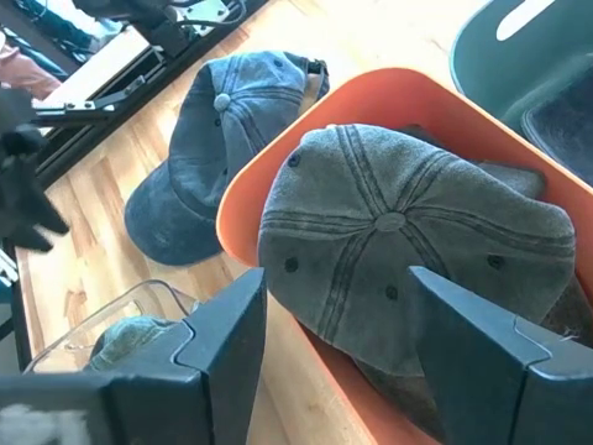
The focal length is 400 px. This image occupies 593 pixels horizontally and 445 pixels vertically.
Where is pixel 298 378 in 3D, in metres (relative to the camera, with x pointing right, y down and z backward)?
(0.002, 0.137, -0.352)

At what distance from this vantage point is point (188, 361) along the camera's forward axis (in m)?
0.060

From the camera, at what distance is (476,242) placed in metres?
0.206

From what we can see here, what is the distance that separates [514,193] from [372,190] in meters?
0.068

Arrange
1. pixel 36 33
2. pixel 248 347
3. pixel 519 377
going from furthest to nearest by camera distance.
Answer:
pixel 36 33, pixel 248 347, pixel 519 377

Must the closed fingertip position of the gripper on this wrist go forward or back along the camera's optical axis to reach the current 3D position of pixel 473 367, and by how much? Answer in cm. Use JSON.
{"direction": "back", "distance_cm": 3.5}

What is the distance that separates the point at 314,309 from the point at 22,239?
0.272m

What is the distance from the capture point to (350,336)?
237mm

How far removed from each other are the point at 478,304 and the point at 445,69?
1.234 feet

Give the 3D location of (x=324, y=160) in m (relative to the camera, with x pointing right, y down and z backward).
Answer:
(0.016, -0.036, -0.229)

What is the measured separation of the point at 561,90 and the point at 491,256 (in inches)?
8.54

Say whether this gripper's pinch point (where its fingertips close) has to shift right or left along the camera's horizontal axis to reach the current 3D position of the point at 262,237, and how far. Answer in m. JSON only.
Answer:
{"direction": "left", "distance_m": 0.033}

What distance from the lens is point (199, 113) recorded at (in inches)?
15.85

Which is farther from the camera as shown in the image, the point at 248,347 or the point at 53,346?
the point at 53,346

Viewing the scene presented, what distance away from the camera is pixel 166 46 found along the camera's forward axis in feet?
1.777

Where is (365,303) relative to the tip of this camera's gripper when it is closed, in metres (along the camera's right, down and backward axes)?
(0.028, 0.030, -0.130)

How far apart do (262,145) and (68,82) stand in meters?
0.501

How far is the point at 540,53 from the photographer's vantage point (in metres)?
0.319

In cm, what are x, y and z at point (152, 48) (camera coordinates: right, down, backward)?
(-20.7, -25.0, -58.1)

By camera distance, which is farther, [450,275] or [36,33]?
[36,33]

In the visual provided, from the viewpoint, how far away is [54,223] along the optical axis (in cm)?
38.7

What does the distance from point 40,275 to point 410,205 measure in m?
0.532

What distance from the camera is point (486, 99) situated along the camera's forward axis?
0.320 metres

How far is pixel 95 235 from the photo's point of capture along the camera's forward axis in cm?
52.5

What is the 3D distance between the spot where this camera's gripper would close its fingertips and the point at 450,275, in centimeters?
12.8

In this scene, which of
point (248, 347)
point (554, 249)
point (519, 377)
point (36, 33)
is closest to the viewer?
point (519, 377)

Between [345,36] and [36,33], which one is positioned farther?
[36,33]
